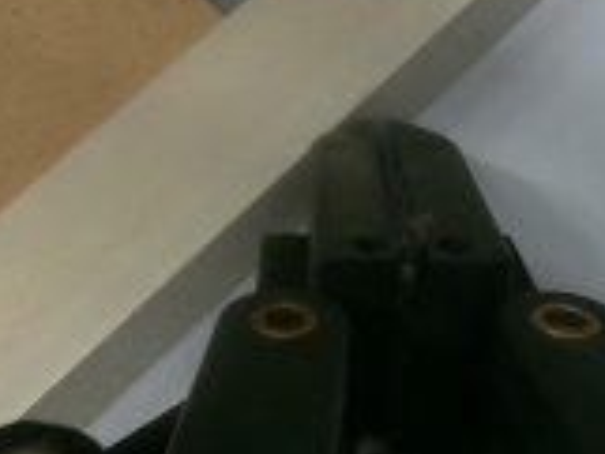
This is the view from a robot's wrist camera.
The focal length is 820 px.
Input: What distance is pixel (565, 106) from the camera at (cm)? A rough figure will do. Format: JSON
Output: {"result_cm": 14}
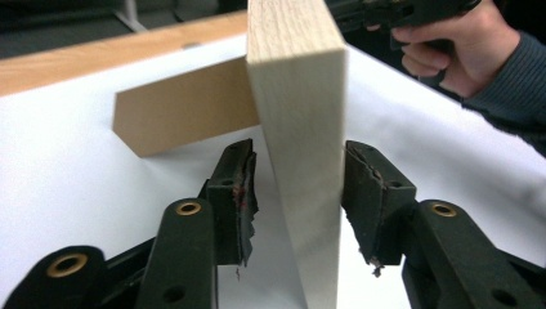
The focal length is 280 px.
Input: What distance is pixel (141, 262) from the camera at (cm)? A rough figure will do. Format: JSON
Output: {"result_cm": 7}
